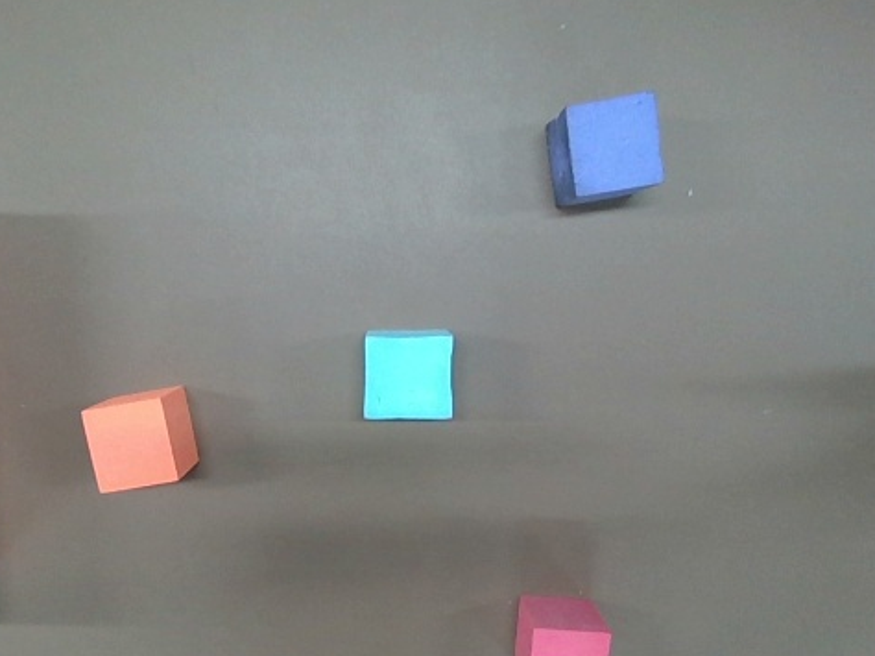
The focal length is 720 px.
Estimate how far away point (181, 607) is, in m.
0.595
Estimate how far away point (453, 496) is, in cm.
57.2
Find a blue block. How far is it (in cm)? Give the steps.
Location: (604, 145)
Edge pixels: (597, 102), (614, 197)
Size in the image = √((614 - 597)² + (197 - 102)²) = 97 px
Real size ≈ 6.1 cm
Distance = focal length · real size / size in the image = 720 · 6.1 / 97 = 45.3 cm
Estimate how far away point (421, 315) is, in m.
0.547
